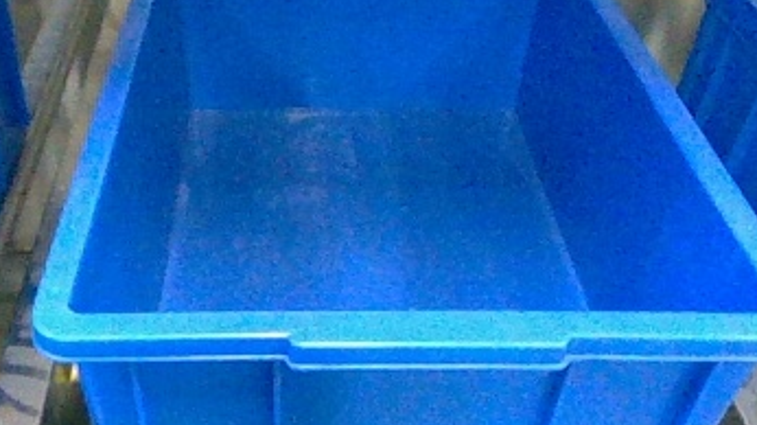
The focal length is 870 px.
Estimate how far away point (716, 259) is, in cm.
43.4
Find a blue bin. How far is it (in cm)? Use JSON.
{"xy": [405, 248], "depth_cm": 66.9}
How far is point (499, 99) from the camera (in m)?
0.818
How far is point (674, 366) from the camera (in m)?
0.393
